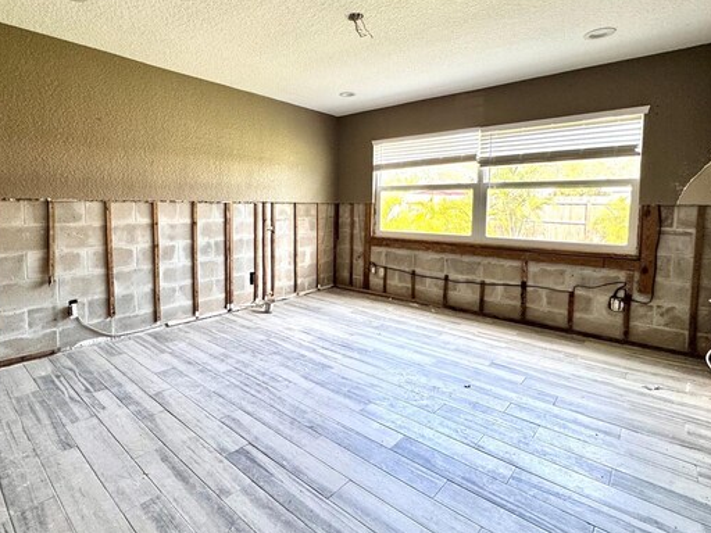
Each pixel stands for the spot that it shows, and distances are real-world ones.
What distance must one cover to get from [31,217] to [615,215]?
5136 mm

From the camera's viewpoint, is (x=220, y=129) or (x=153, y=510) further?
(x=220, y=129)

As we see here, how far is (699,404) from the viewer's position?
2.76 metres

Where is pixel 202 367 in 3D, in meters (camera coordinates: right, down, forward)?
(-1.22, 0.80, 3.18)

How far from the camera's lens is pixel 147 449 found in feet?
6.92

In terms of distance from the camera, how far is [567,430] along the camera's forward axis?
2416 mm

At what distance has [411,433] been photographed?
2347 millimetres

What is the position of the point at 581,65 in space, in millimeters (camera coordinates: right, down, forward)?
(2114, -1888, 3901)

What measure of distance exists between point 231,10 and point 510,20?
77.8 inches

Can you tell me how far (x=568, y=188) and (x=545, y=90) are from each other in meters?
1.01

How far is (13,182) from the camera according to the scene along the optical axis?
308 cm

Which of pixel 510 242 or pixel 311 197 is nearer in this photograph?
pixel 510 242

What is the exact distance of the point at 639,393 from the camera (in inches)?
115

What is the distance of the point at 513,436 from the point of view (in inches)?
92.4

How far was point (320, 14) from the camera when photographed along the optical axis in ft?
9.33

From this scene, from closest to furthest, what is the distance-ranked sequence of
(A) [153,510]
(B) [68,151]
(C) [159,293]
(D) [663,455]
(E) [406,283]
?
(A) [153,510]
(D) [663,455]
(B) [68,151]
(C) [159,293]
(E) [406,283]

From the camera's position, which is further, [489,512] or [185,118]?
[185,118]

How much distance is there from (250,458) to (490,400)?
160cm

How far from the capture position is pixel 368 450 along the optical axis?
7.12 feet

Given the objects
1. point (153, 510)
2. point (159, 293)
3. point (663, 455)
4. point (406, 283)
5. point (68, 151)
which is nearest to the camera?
point (153, 510)

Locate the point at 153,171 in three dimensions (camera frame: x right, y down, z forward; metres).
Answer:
(-2.00, -0.94, 3.93)

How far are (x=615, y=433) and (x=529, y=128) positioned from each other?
3.08m

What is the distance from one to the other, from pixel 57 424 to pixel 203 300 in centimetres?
226
